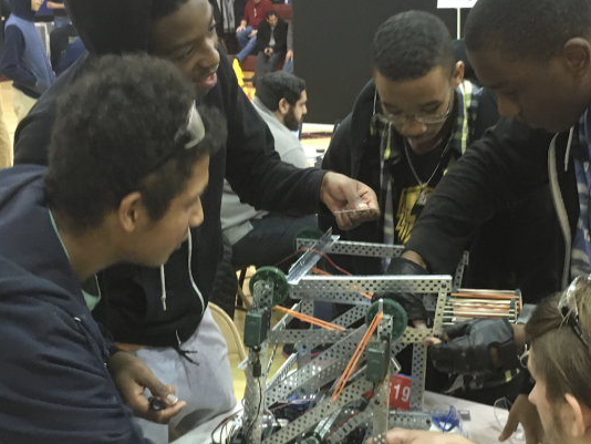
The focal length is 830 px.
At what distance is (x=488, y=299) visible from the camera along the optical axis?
164 cm

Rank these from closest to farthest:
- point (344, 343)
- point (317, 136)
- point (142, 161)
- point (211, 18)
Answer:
point (142, 161) → point (344, 343) → point (211, 18) → point (317, 136)

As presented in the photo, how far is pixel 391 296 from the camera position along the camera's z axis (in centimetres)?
156

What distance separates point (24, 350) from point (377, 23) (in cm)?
382

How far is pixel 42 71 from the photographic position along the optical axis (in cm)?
624

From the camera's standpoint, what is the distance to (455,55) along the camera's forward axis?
228 centimetres

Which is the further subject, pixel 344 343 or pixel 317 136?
pixel 317 136

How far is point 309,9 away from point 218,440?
352 cm

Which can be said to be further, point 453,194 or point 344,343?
point 453,194

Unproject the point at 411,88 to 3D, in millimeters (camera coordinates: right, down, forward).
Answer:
(295, -341, 2106)

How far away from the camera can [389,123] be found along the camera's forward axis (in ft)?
7.51

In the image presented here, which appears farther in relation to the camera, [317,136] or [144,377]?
[317,136]

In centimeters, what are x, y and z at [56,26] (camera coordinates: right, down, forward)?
(-195, -161, 697)

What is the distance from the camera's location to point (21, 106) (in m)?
6.55

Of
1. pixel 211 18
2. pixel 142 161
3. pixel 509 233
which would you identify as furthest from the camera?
pixel 509 233

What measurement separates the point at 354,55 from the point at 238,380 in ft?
6.60

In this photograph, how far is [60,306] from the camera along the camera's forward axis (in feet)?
3.71

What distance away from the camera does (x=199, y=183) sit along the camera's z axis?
1236mm

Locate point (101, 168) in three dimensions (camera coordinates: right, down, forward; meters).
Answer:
(-0.26, -0.07, 1.13)

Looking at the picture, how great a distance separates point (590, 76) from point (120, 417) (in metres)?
1.03

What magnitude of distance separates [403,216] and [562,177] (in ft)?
1.97

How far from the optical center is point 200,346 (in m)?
1.99

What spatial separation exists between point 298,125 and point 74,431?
146 inches
